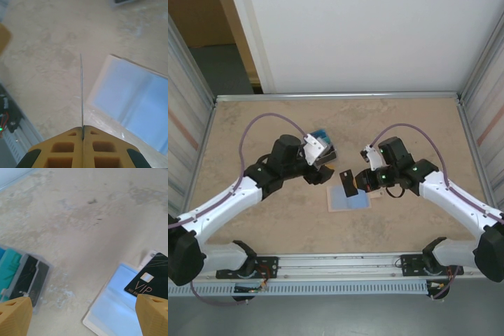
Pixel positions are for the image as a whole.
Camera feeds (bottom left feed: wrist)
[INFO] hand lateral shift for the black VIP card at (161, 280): Right 78 millimetres.
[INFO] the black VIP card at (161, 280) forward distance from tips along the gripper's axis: 38 millimetres.
